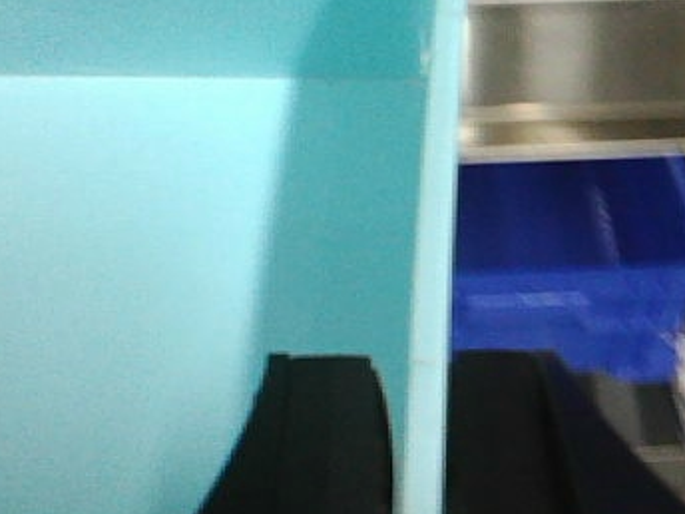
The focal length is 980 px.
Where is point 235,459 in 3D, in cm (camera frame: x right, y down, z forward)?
(-1.0, 1.8, 9.3)

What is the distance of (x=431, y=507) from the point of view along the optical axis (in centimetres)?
9.2

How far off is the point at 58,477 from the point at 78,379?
1.9 centimetres

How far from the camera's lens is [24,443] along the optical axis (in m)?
0.199

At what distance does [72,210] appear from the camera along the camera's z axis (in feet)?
0.721

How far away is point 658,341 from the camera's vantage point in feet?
2.794

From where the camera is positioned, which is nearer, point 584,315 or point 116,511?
point 116,511

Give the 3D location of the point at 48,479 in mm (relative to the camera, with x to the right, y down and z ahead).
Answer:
(-55, 41, 196)

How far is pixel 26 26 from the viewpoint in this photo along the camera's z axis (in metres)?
0.232

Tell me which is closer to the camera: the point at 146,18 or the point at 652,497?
the point at 652,497

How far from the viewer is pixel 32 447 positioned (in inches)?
7.82

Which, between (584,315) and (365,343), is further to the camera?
(584,315)

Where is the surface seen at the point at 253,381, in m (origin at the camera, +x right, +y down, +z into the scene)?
(-0.019, 0.027, 0.220)

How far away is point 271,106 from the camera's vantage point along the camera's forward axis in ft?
0.740

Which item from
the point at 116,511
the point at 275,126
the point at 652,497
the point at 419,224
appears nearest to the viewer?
the point at 652,497

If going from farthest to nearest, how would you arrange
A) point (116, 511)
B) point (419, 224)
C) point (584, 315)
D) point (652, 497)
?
1. point (584, 315)
2. point (116, 511)
3. point (419, 224)
4. point (652, 497)

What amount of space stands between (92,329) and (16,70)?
0.239 feet

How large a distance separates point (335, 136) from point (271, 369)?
0.120m

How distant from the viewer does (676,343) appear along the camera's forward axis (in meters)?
0.866

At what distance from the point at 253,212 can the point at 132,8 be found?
0.176 ft

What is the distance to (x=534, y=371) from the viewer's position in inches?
4.06

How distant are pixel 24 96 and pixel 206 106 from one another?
0.047m

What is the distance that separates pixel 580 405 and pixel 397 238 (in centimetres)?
13.9
